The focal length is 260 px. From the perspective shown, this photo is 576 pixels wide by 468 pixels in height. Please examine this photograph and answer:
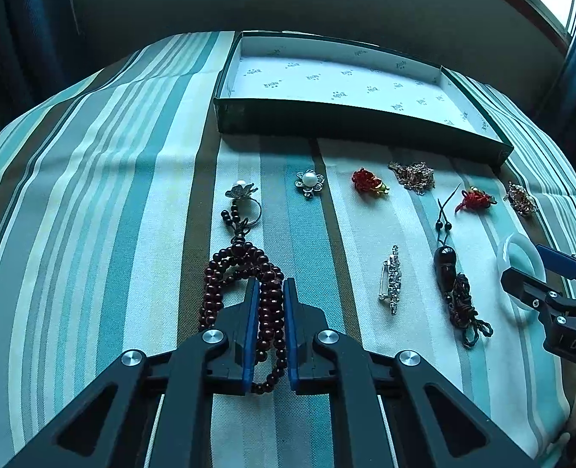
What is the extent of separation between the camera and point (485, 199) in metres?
0.19

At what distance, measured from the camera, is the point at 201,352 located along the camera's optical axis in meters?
0.07

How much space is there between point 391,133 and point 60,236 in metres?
0.28

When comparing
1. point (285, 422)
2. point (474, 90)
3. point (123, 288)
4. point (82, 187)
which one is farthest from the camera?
point (474, 90)

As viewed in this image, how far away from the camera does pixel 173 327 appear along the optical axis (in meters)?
0.12

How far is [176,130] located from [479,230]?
0.913 ft

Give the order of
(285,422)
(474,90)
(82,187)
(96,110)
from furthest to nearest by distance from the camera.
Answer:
(474,90) > (96,110) > (82,187) > (285,422)

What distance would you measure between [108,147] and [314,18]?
27.48 inches

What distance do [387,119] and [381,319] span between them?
0.514ft

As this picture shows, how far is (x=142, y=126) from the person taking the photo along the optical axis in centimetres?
20.6

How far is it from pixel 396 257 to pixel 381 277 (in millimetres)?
16

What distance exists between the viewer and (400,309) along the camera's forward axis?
0.465 feet

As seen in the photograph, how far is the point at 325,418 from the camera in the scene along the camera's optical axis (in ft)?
0.35

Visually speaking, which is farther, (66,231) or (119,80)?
(119,80)

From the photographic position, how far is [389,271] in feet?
0.49

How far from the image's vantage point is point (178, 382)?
5.5cm

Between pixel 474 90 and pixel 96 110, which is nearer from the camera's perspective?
pixel 96 110

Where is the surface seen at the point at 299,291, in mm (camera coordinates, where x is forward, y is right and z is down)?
(142, 7, 32)

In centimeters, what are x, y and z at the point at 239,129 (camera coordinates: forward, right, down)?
(20.2, -3.9, -8.6)

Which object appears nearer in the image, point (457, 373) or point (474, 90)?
point (457, 373)

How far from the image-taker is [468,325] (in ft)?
0.43

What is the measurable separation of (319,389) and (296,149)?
0.578 ft

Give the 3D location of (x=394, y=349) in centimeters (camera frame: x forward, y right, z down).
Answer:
(12.8, 6.0, 6.5)
